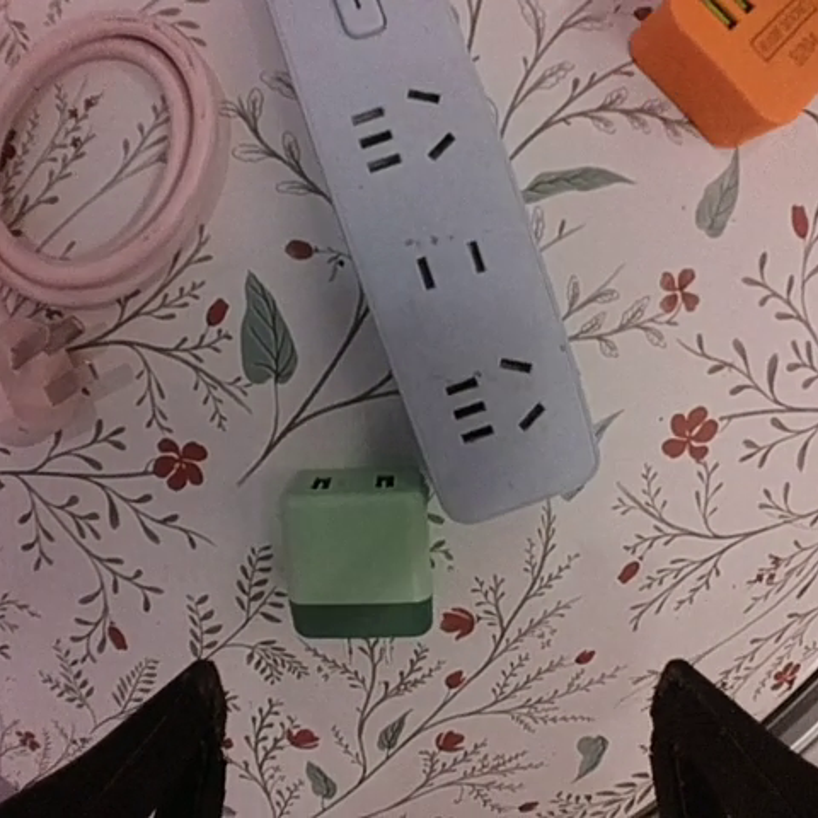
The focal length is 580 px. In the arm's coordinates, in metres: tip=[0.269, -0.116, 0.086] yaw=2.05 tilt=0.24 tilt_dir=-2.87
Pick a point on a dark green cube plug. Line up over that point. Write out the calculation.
Dark green cube plug: pixel (353, 524)
Where the gripper would land: (428, 552)
Offset right in the image ≈ -0.020 m
Offset up in the image ≈ 0.008 m
Image right, in the arm's axes = (cos(yaw), sin(yaw)) = (cos(2.05), sin(2.05)) = (-0.461, 0.887)
Image up, in the arm's axes = (-sin(yaw), cos(yaw)) = (-0.887, -0.461)
Move = offset right × image right + offset up × image up = -0.020 × (-0.461, 0.887) + 0.008 × (-0.887, -0.461) = (0.002, -0.021) m
Goal = tip + move = (0.269, -0.116) + (0.002, -0.021) = (0.271, -0.137) m
Length of the move = √(0.002² + (-0.021)²) = 0.021 m
Already lined up (within 0.02 m)? 0.021 ≥ 0.02, so no
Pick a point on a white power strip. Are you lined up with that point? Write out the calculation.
White power strip: pixel (384, 75)
Where the gripper would land: (428, 552)
Offset right in the image ≈ -0.011 m
Offset up in the image ≈ 0.122 m
Image right, in the arm's axes = (cos(yaw), sin(yaw)) = (cos(2.05), sin(2.05)) = (-0.461, 0.887)
Image up, in the arm's axes = (-sin(yaw), cos(yaw)) = (-0.887, -0.461)
Move = offset right × image right + offset up × image up = -0.011 × (-0.461, 0.887) + 0.122 × (-0.887, -0.461) = (-0.103, -0.066) m
Goal = tip + move = (0.269, -0.116) + (-0.103, -0.066) = (0.166, -0.182) m
Length of the move = √((-0.103)² + (-0.066)²) = 0.122 m
Lined up (within 0.02 m)? 0.122 ≥ 0.02, so no
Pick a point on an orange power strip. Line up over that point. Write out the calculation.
Orange power strip: pixel (740, 63)
Where the gripper would land: (428, 552)
Offset right in the image ≈ 0.083 m
Offset up in the image ≈ 0.134 m
Image right, in the arm's axes = (cos(yaw), sin(yaw)) = (cos(2.05), sin(2.05)) = (-0.461, 0.887)
Image up, in the arm's axes = (-sin(yaw), cos(yaw)) = (-0.887, -0.461)
Move = offset right × image right + offset up × image up = 0.083 × (-0.461, 0.887) + 0.134 × (-0.887, -0.461) = (-0.157, 0.012) m
Goal = tip + move = (0.269, -0.116) + (-0.157, 0.012) = (0.112, -0.104) m
Length of the move = √((-0.157)² + 0.012²) = 0.157 m
Already lined up (within 0.02 m)? 0.157 ≥ 0.02, so no
